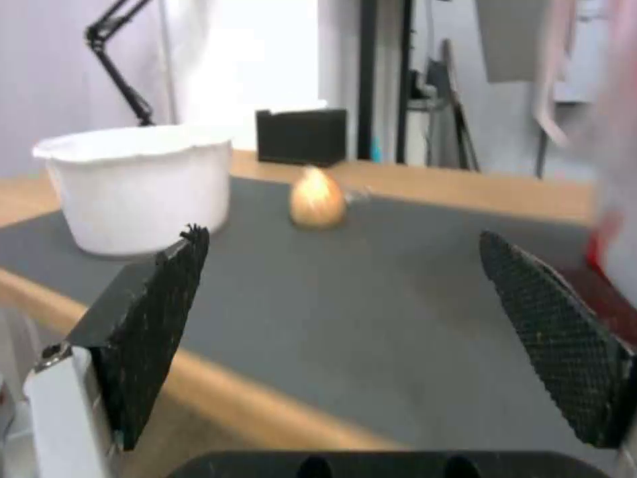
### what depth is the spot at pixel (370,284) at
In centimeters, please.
About 35.4 centimeters from the camera.

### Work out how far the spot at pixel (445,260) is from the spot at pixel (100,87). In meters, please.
About 1.248 meters.

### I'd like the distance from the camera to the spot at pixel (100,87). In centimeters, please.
Maybe 112.8 centimeters.

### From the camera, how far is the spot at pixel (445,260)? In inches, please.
It's about 15.4 inches away.

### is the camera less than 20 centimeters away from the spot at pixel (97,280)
no

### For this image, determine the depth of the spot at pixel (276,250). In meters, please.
0.425 meters from the camera.

